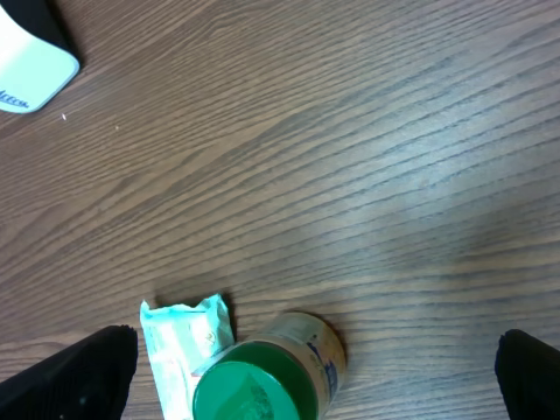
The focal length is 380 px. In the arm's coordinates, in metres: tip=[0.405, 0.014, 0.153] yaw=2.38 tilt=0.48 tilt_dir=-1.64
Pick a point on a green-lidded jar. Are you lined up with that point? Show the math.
Green-lidded jar: pixel (275, 379)
Spot straight below the gripper: (396, 247)
Offset right in the picture ≈ -0.049 m
Offset up in the picture ≈ -0.056 m
Picture right, in the arm's axes = (cos(yaw), sin(yaw)) = (cos(2.38), sin(2.38)) = (-0.724, 0.690)
Picture up, in the arm's axes = (-sin(yaw), cos(yaw)) = (-0.690, -0.724)
Move = offset right · picture right + offset up · picture up = -0.049 · (-0.724, 0.690) + (-0.056) · (-0.690, -0.724) = (0.074, 0.007) m
Goal = tip + move = (0.405, 0.014) + (0.074, 0.007) = (0.479, 0.021) m
Length of the move = √(0.074² + 0.007²) = 0.074 m
Lined up (within 0.02 m)? 0.074 ≥ 0.02, so no
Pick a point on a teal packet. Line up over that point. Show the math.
Teal packet: pixel (187, 331)
Spot straight below the gripper: (396, 247)
Offset right in the picture ≈ -0.146 m
Offset up in the picture ≈ -0.066 m
Picture right, in the arm's axes = (cos(yaw), sin(yaw)) = (cos(2.38), sin(2.38)) = (-0.724, 0.690)
Picture up, in the arm's axes = (-sin(yaw), cos(yaw)) = (-0.690, -0.724)
Move = offset right · picture right + offset up · picture up = -0.146 · (-0.724, 0.690) + (-0.066) · (-0.690, -0.724) = (0.151, -0.053) m
Goal = tip + move = (0.405, 0.014) + (0.151, -0.053) = (0.556, -0.039) m
Length of the move = √(0.151² + (-0.053)²) = 0.160 m
Lined up before moving (within 0.02 m)? 0.160 ≥ 0.02, so no
